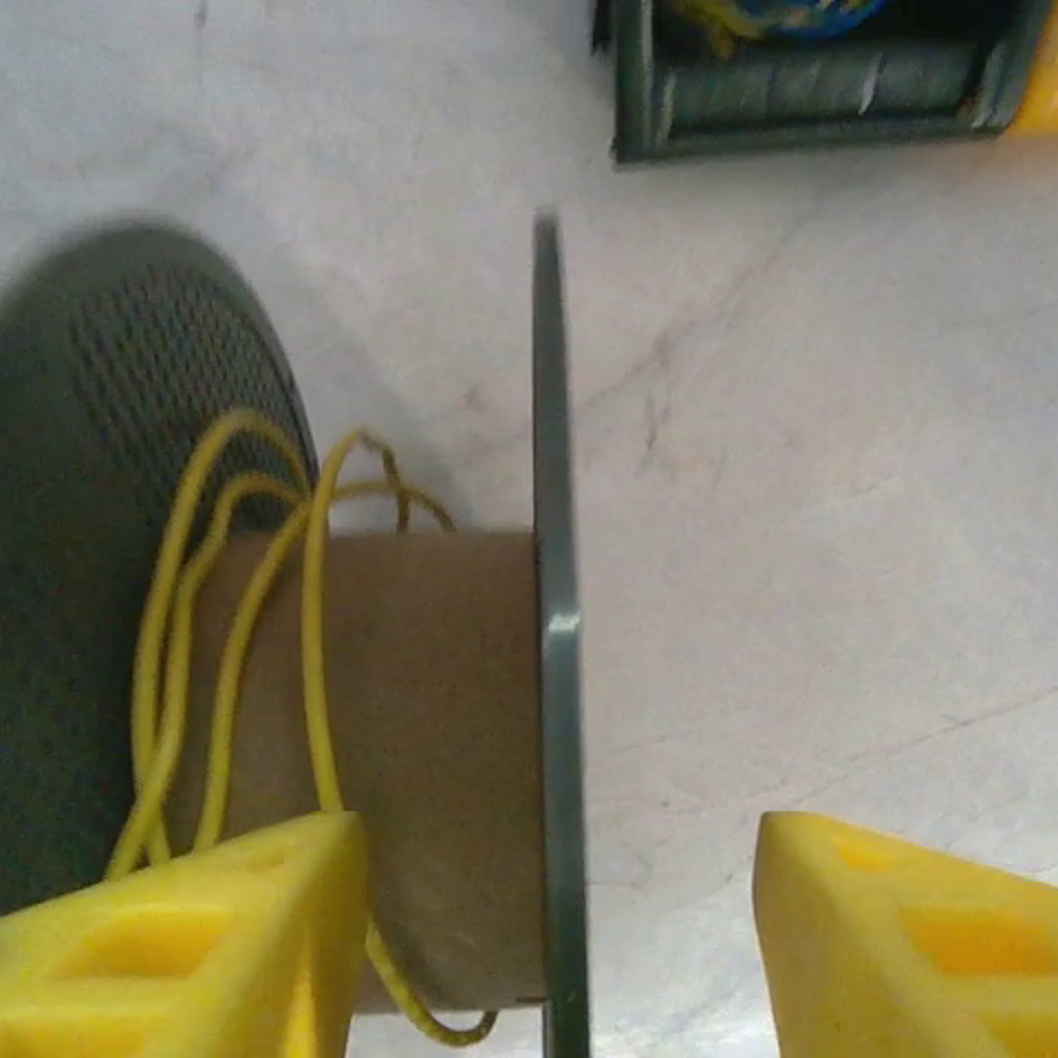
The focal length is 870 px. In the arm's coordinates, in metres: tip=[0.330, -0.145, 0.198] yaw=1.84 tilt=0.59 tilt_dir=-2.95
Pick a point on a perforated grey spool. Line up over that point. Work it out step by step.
Perforated grey spool: pixel (9, 549)
Spot straight below the gripper: (561, 859)
Error right in the picture ≈ -0.066 m
Error up in the picture ≈ 0.035 m
Picture right, in the arm's axes = (cos(yaw), sin(yaw)) = (cos(1.84), sin(1.84)) = (-0.266, 0.964)
Picture up, in the arm's axes = (-sin(yaw), cos(yaw)) = (-0.964, -0.266)
Move = error right × picture right + error up × picture up = -0.066 × (-0.266, 0.964) + 0.035 × (-0.964, -0.266) = (-0.016, -0.073) m
Goal = tip + move = (0.330, -0.145) + (-0.016, -0.073) = (0.314, -0.218) m
Distance to move = √((-0.016)² + (-0.073)²) = 0.075 m
Lined up to begin with (within 0.02 m)? 0.075 ≥ 0.02, so no
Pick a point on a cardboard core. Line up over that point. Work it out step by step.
Cardboard core: pixel (446, 792)
Spot straight below the gripper: (561, 859)
Error right in the picture ≈ -0.015 m
Error up in the picture ≈ 0.002 m
Picture right, in the arm's axes = (cos(yaw), sin(yaw)) = (cos(1.84), sin(1.84)) = (-0.266, 0.964)
Picture up, in the arm's axes = (-sin(yaw), cos(yaw)) = (-0.964, -0.266)
Move = error right × picture right + error up × picture up = -0.015 × (-0.266, 0.964) + 0.002 × (-0.964, -0.266) = (0.002, -0.015) m
Goal = tip + move = (0.330, -0.145) + (0.002, -0.015) = (0.332, -0.160) m
Distance to move = √(0.002² + (-0.015)²) = 0.015 m
Lined up to begin with (within 0.02 m)? 0.015 < 0.02, so yes
